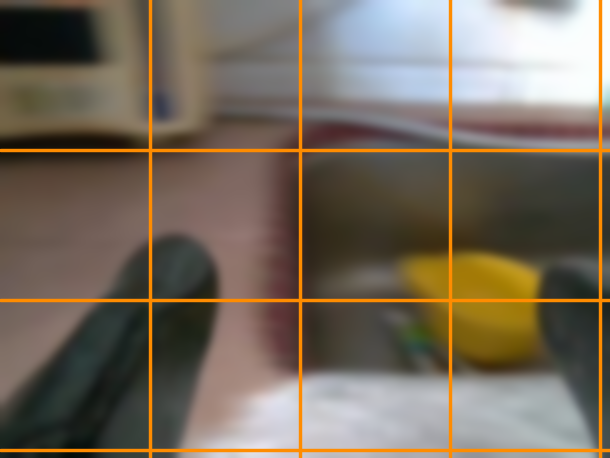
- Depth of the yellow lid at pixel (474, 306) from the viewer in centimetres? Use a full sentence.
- In this image, the depth of the yellow lid at pixel (474, 306) is roughly 40.9cm.
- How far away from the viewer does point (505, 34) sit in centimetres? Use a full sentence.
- The distance from the camera to point (505, 34) is 49.2cm.
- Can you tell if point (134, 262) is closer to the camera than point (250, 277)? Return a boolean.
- true
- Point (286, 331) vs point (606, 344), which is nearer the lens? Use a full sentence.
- The nearer to the camera, of point (286, 331) and point (606, 344), is point (606, 344).
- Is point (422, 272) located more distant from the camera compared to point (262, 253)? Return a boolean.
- true
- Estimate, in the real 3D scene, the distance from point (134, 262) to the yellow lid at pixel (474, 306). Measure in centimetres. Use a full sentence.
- In the real scene, point (134, 262) and the yellow lid at pixel (474, 306) are separated by 36.3cm, point to point.
